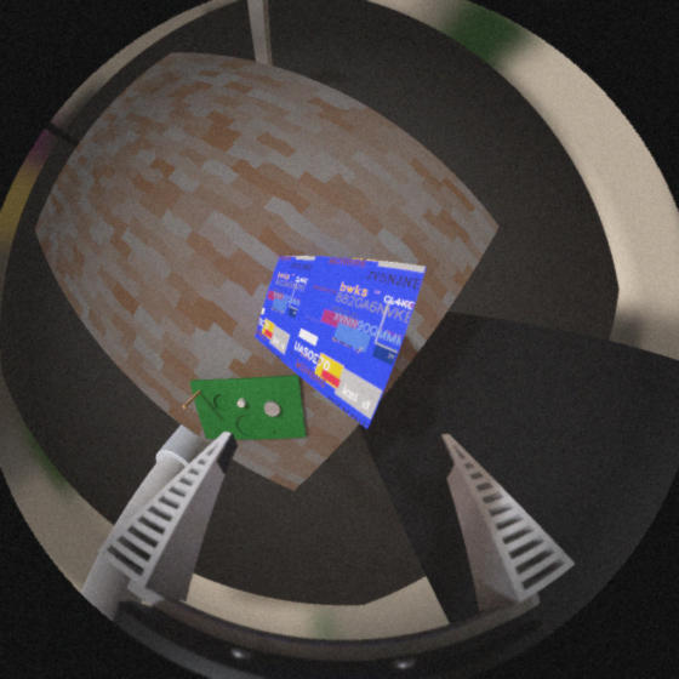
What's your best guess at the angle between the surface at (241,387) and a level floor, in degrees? 0
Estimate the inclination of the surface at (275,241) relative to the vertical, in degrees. 90
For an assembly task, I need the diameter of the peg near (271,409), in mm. 23
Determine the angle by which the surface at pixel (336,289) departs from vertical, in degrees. 34
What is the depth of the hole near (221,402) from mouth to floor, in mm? 4
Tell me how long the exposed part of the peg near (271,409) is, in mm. 7
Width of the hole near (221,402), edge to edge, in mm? 27
